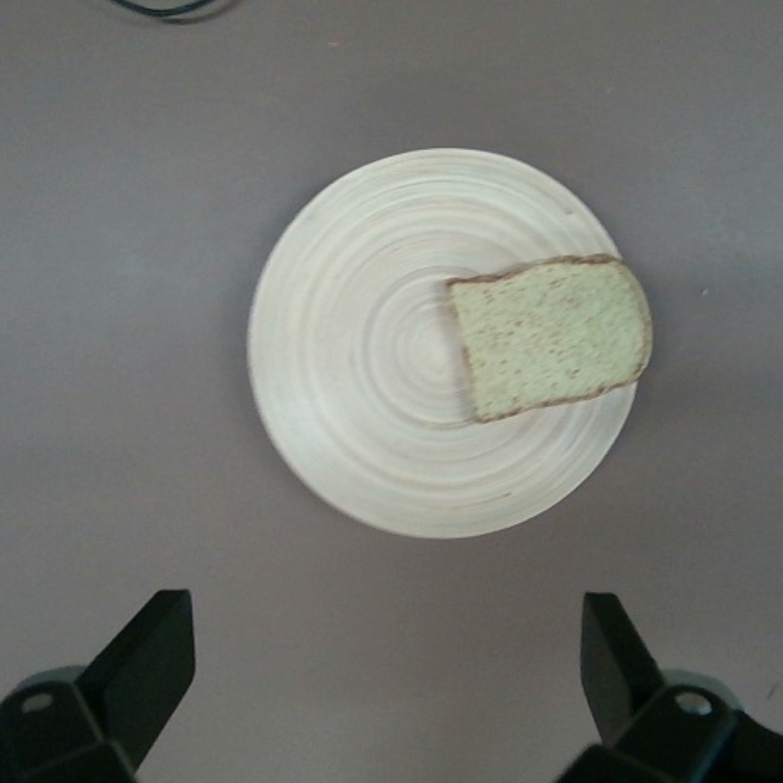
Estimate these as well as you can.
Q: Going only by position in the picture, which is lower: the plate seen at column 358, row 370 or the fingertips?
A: The fingertips.
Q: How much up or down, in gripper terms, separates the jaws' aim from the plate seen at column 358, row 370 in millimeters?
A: Up 39 mm.
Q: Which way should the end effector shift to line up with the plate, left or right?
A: Left.
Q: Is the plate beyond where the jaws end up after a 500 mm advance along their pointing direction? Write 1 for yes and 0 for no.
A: 0
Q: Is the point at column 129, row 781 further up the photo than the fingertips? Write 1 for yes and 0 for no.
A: 0.
